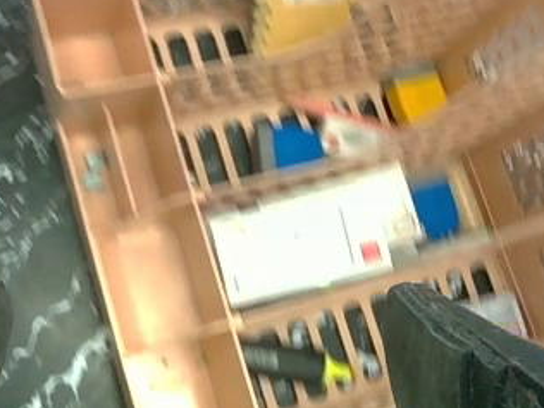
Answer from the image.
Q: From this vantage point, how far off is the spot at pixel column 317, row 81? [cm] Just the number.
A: 52.7
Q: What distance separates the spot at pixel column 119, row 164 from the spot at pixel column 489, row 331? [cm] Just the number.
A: 35.1
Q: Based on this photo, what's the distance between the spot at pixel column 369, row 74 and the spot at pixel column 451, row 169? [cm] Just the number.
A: 10.2
